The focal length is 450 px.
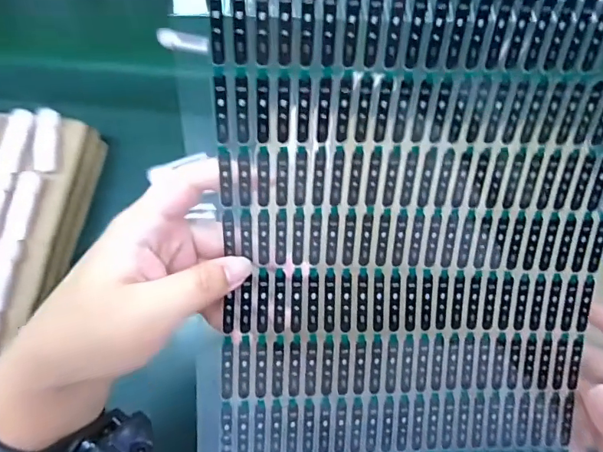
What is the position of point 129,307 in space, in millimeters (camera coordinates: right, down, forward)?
(-78, 35, 214)

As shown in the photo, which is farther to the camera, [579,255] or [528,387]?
[528,387]

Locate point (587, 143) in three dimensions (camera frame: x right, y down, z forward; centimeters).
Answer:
(14.1, -4.1, 21.3)

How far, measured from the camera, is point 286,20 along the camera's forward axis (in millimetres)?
171

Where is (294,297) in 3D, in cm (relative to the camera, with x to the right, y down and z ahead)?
(-0.3, 3.6, 25.1)

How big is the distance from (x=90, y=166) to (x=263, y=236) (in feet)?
1.067

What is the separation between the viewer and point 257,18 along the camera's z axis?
0.557 ft

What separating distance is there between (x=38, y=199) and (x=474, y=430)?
0.424m

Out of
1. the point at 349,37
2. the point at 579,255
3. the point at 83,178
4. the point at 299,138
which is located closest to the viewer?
the point at 349,37

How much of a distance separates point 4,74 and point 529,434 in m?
0.682

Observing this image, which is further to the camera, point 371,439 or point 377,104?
point 371,439

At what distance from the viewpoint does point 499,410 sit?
274 millimetres

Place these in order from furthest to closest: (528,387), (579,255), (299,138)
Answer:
1. (528,387)
2. (579,255)
3. (299,138)

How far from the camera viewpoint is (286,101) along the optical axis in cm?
19.2

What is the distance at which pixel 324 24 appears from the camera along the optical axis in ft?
0.565

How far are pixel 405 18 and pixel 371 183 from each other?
0.080 m

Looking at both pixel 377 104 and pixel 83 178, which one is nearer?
pixel 377 104

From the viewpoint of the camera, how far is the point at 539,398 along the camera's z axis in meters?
0.273

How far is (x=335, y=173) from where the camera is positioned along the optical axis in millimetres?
218

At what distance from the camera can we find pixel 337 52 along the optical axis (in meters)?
0.180

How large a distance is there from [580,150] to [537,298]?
0.287 ft

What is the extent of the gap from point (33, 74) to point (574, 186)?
2.124 feet

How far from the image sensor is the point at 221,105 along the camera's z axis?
0.191m
